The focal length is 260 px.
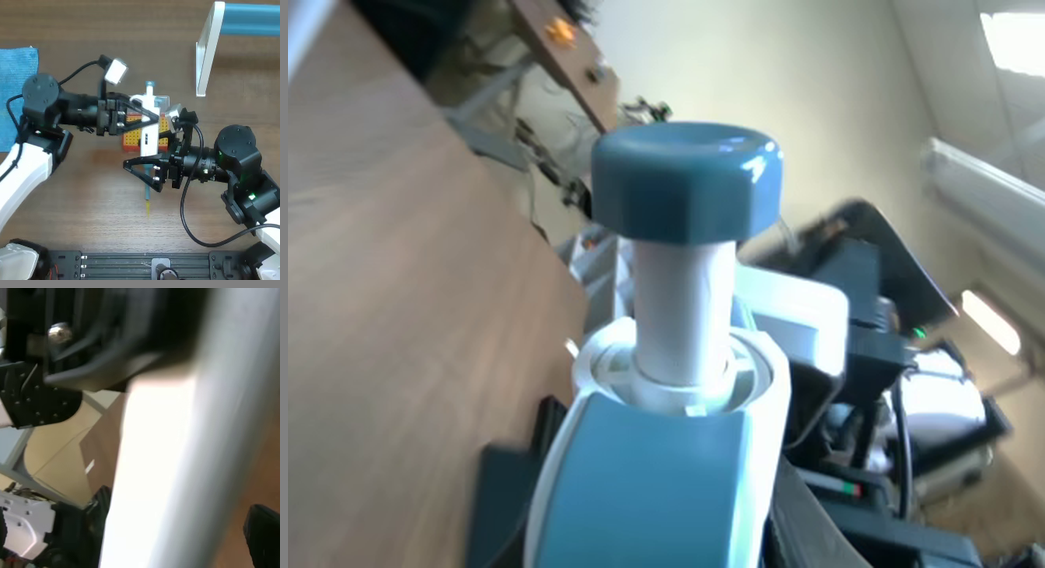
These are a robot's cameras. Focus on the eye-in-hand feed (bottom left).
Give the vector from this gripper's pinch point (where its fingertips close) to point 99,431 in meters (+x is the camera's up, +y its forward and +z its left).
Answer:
(0.019, 0.737, 0.127)

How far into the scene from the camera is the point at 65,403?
0.708ft

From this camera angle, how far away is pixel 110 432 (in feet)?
2.530

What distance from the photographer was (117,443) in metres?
0.703

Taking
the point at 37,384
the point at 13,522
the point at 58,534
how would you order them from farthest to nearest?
1. the point at 58,534
2. the point at 13,522
3. the point at 37,384

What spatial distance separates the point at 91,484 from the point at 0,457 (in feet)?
2.441

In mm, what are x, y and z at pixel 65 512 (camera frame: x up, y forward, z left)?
(-121, 359, 107)

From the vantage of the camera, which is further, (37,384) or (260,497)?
(260,497)

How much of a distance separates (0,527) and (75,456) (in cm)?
122.2

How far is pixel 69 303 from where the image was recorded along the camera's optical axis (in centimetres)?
11.3

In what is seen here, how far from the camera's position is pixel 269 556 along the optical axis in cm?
8.5

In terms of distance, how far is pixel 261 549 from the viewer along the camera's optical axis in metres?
0.090

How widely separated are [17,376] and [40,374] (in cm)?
2.0

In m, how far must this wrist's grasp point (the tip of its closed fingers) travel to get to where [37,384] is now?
0.149

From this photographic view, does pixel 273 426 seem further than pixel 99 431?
No

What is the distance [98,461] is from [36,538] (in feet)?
1.359

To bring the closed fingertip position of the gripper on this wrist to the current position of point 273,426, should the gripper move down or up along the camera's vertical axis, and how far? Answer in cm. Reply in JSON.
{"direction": "up", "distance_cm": 3.4}

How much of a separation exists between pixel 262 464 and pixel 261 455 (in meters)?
0.014

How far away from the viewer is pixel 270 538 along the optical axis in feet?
0.279

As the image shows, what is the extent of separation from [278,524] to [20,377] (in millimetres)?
200

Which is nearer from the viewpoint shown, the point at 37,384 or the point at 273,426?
the point at 37,384

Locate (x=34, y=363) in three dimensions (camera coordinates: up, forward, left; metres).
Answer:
(0.052, 0.200, 0.085)

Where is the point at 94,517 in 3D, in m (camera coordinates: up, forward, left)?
(-0.141, 0.393, 0.071)

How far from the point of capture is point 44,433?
122.1 cm

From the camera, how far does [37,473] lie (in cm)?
122.0

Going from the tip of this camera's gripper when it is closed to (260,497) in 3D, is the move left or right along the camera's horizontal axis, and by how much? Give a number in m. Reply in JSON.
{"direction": "right", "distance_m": 0.160}

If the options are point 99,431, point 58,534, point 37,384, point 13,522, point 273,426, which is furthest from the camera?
point 99,431
